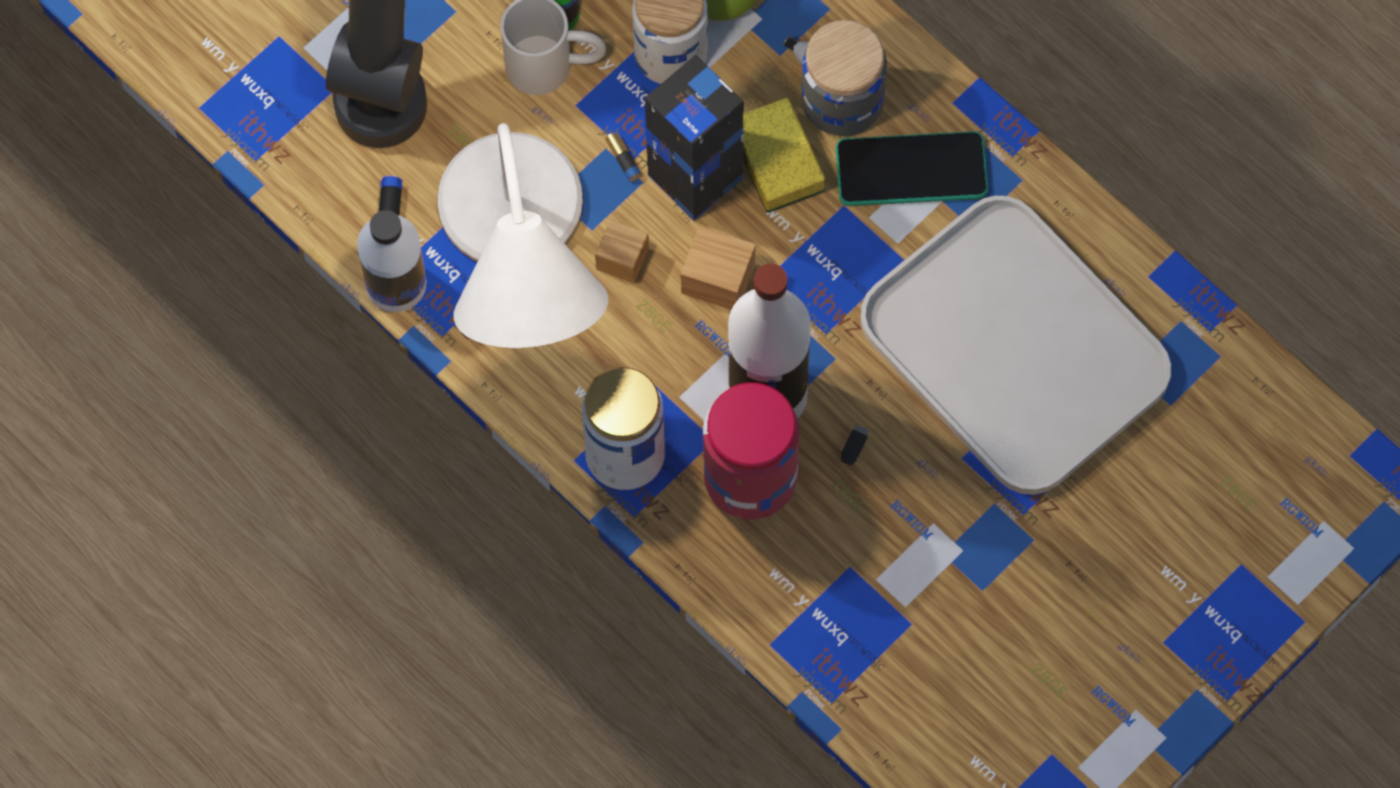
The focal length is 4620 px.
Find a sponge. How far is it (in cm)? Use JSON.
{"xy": [780, 156], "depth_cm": 450.8}
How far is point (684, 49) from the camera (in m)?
4.494
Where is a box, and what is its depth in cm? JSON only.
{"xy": [694, 137], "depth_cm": 434.7}
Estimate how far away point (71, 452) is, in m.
5.243
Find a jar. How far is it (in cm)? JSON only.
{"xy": [623, 428], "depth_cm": 429.1}
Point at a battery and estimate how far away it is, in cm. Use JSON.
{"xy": [623, 156], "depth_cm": 453.0}
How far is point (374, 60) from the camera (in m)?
4.429
